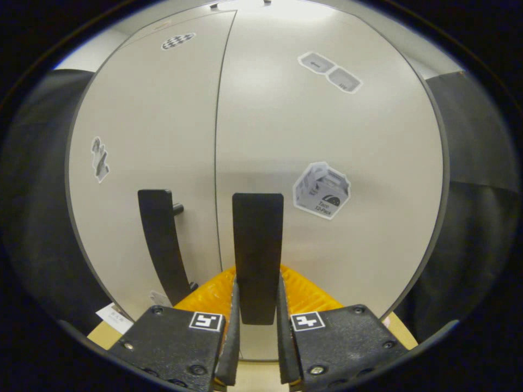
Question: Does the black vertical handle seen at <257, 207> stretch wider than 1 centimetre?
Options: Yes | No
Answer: Yes

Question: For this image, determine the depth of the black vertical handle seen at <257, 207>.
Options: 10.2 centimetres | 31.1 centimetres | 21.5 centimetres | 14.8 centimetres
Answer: 10.2 centimetres

